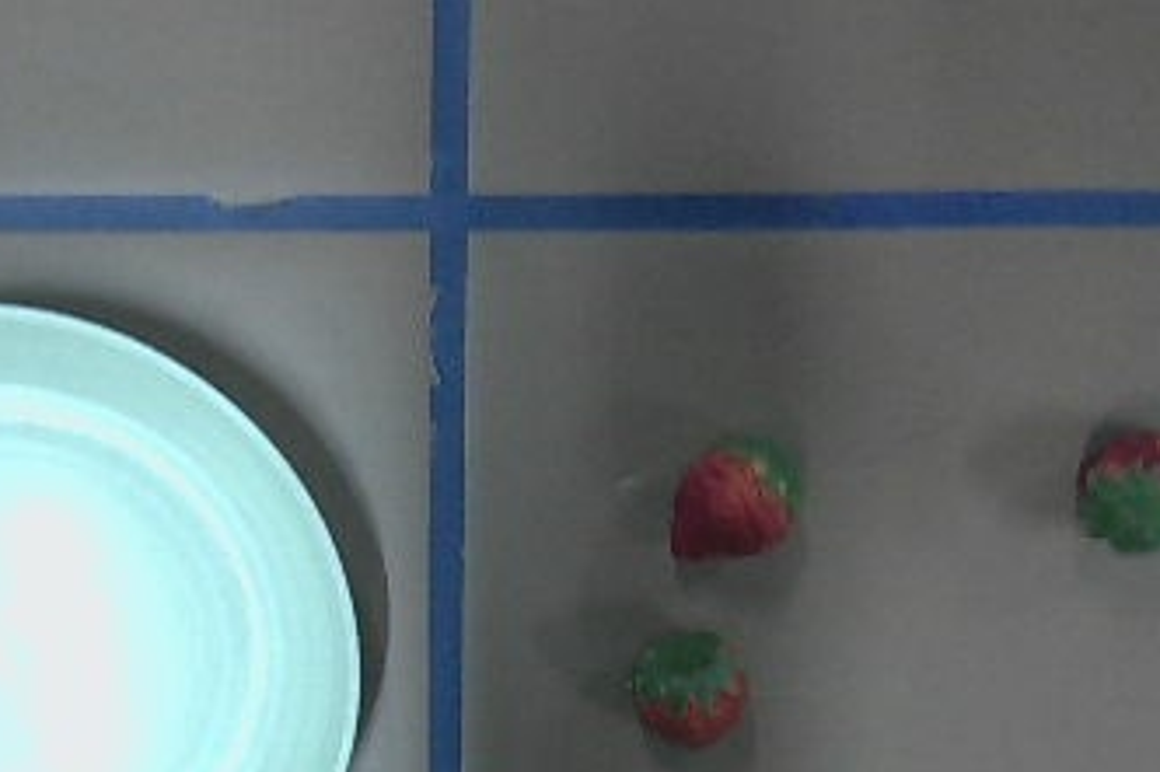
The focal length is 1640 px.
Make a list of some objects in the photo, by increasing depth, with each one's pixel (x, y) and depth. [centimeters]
- red strawberry: [738, 497]; 43.1 cm
- red strawberry: [690, 689]; 43.9 cm

